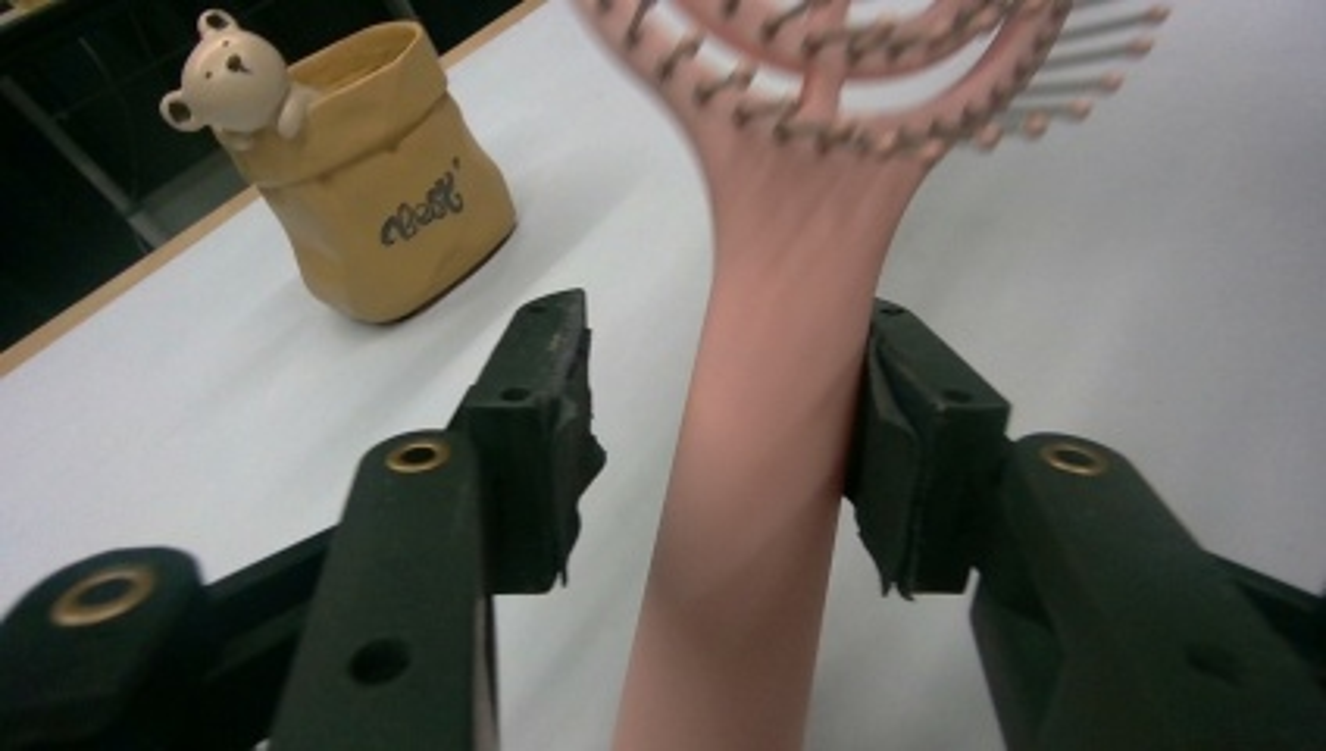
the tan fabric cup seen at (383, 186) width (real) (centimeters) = 7
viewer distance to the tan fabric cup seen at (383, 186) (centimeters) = 22
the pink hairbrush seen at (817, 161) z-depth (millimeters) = 85
